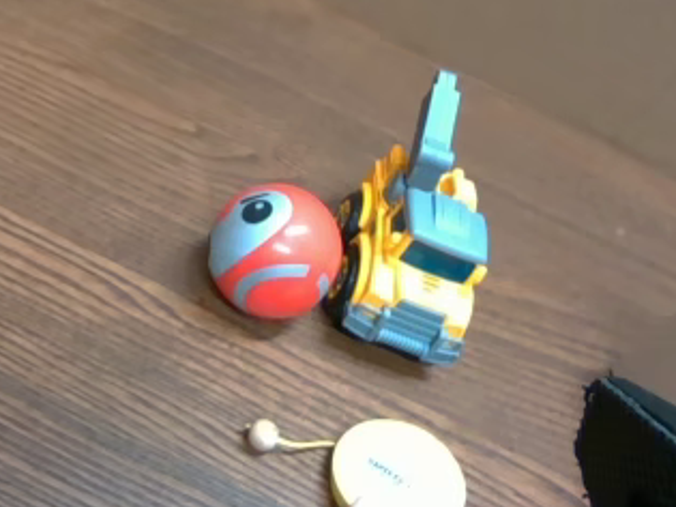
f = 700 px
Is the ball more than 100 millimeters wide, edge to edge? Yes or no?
No.
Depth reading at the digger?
I'd estimate 302 millimeters.
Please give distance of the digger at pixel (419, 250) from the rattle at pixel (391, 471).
Estimated: 90 millimeters.
